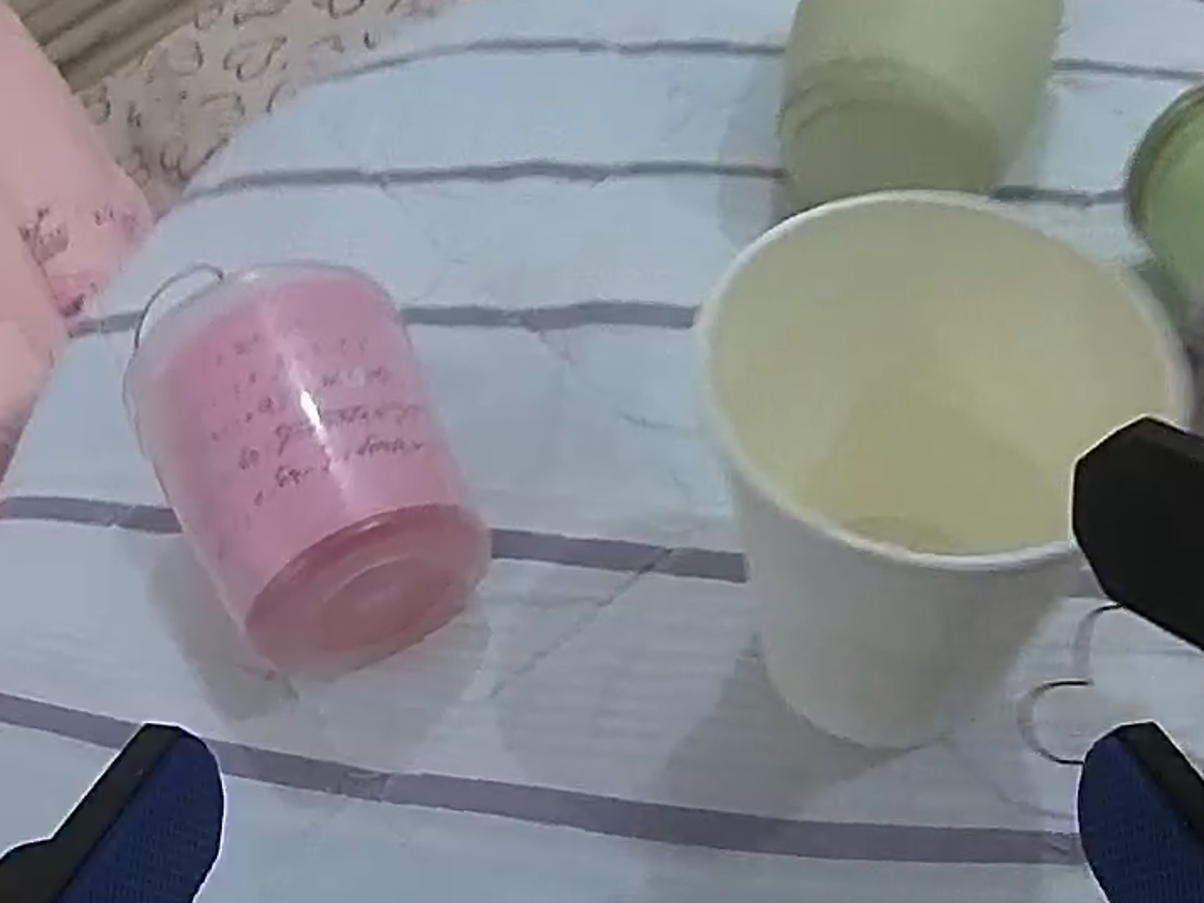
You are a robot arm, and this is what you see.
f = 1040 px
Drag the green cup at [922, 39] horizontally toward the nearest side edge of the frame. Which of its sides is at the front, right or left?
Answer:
right
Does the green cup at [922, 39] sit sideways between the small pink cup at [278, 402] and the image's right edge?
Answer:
yes
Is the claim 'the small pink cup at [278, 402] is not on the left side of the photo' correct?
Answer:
no
